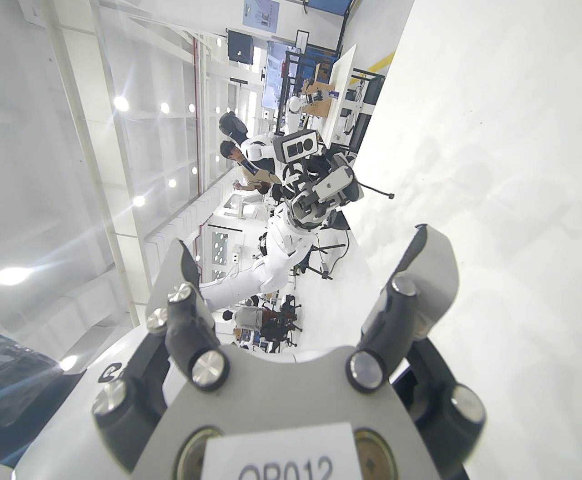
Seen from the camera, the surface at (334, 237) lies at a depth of 294 centimetres.
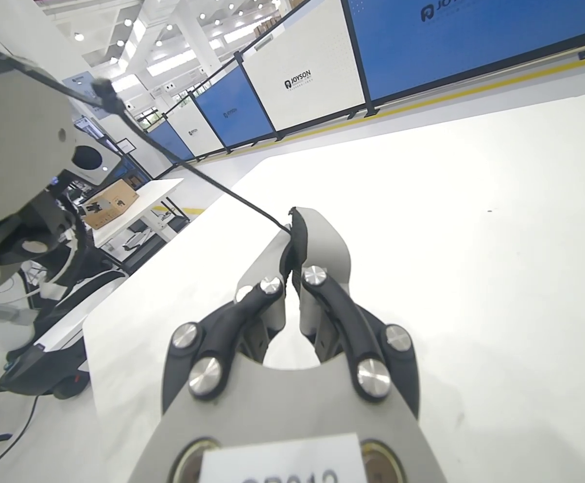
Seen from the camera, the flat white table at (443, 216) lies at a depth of 23 centimetres.
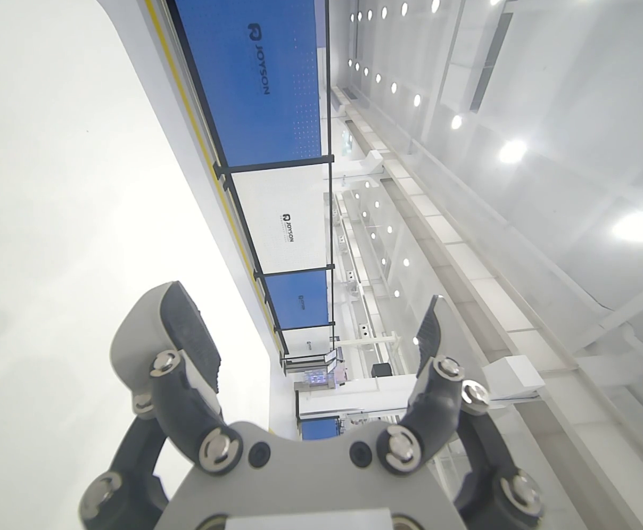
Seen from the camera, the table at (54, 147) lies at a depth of 20 centimetres.
